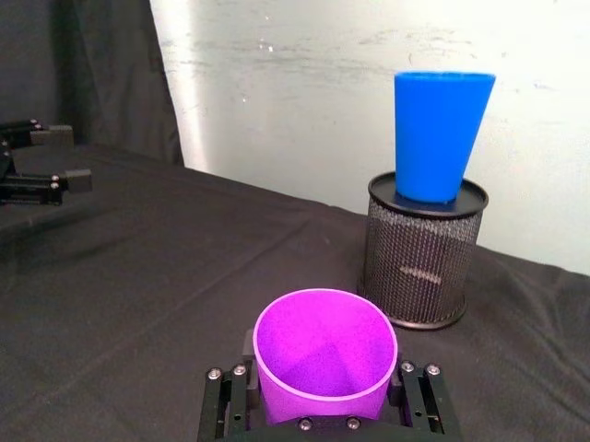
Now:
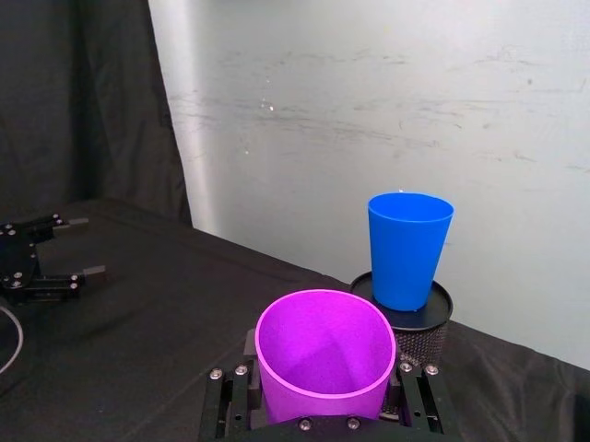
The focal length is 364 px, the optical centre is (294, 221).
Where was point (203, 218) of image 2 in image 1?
hidden
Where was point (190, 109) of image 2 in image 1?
[183, 55]
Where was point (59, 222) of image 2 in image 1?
[38, 127]
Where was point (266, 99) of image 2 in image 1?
[265, 39]
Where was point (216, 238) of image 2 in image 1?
[211, 176]
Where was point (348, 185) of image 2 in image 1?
[352, 129]
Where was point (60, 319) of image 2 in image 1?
[43, 243]
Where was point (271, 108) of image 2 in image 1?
[270, 48]
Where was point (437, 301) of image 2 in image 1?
[468, 196]
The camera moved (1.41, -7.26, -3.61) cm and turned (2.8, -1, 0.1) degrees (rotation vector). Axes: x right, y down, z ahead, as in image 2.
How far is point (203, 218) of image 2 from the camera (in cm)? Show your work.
In image 1: hidden, so can't triangulate
Depth: about 110.1 cm
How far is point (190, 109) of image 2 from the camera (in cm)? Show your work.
In image 1: (183, 55)
Lens distortion: small
With the camera's turn undone = (183, 55) rotated by (-2.8, 1, -0.1) degrees = (192, 77)
Parallax in y = 77 - 109 = -32 px
Pixels from centre = 77 - 221 = -144 px
Depth = (focal length * move down - pixels from centre * move ahead) / parallax = (364 * (-7.26) - (-144) * (-3.61)) / (-32) = (-2642.64 - 519.84) / (-32) = -3162.48 / (-32) = 98.8 cm
